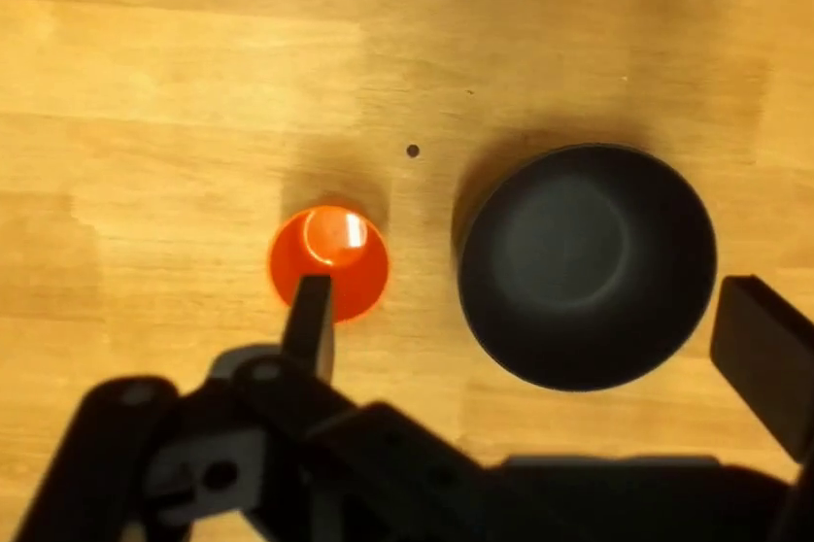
<question>Hey, how wide's the bowl (m)? No need to be exact.</question>
<answer>~0.17 metres</answer>
<question>What's the distance from my viewpoint to the table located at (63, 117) (m)? No need to be exact.</question>
<answer>~0.50 metres</answer>
<question>Report the point-to-point distance between the bowl located at (586, 266) and the cup located at (339, 255). I need it in m. No need to be exact.</question>
<answer>~0.18 metres</answer>
